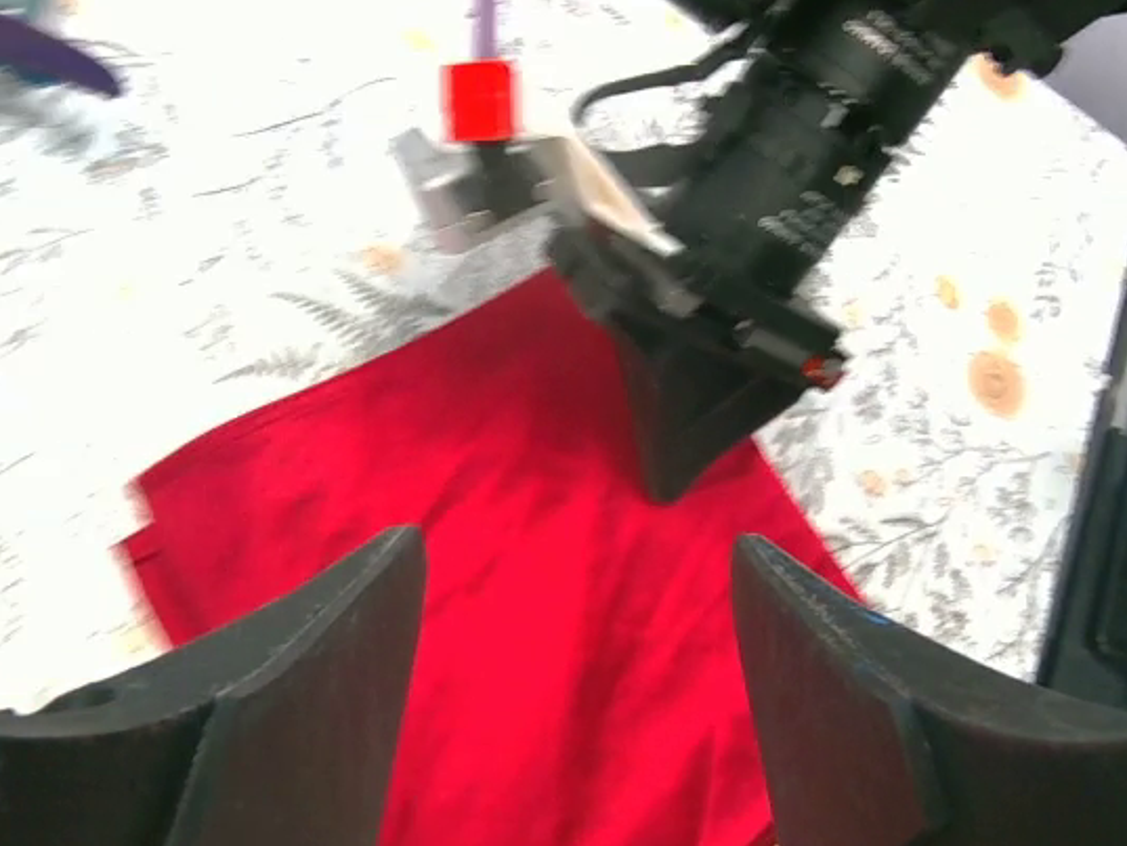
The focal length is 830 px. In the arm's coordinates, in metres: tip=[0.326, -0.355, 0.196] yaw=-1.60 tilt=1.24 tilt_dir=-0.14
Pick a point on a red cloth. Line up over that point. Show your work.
Red cloth: pixel (578, 798)
Going straight down, the gripper lands at: (430, 649)
Error right in the image ≈ 0.059 m
Error up in the image ≈ -0.051 m
Image right, in the arm's axes = (cos(yaw), sin(yaw)) = (cos(-1.60), sin(-1.60)) = (-0.029, -1.000)
Image up, in the arm's axes = (-sin(yaw), cos(yaw)) = (1.000, -0.029)
Move = error right * image right + error up * image up = 0.059 * (-0.029, -1.000) + (-0.051) * (1.000, -0.029) = (-0.053, -0.058) m
New position = tip + move = (0.326, -0.355) + (-0.053, -0.058) = (0.273, -0.413) m
Length of the move = sqrt((-0.053)^2 + (-0.058)^2) = 0.079 m
Lined up before the move (within 0.02 m)? 0.079 >= 0.02, so no
